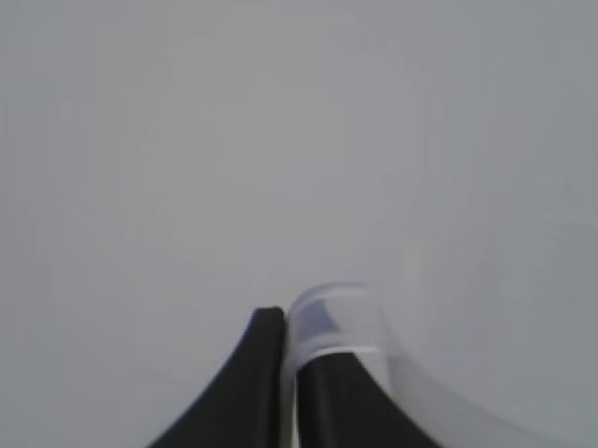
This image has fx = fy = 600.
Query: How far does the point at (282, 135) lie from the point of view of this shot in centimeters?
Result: 33
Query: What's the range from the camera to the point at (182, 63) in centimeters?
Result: 33
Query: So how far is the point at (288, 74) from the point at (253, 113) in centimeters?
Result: 3
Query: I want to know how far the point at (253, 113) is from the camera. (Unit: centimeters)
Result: 33
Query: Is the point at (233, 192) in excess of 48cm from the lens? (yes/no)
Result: no
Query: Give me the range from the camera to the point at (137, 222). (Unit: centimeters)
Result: 32
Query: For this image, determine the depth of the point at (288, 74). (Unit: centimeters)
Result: 33
